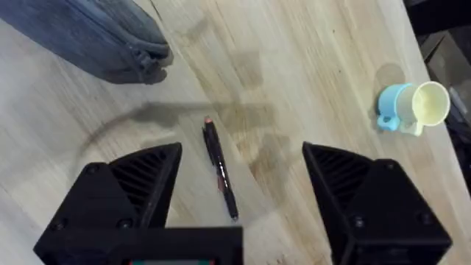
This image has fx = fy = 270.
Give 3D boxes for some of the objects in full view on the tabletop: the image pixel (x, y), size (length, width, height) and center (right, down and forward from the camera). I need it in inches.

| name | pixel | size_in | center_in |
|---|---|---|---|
| light blue cup | [388, 119] | [2.6, 0.6, 1.7] | [8.2, -1.4, 14.6] |

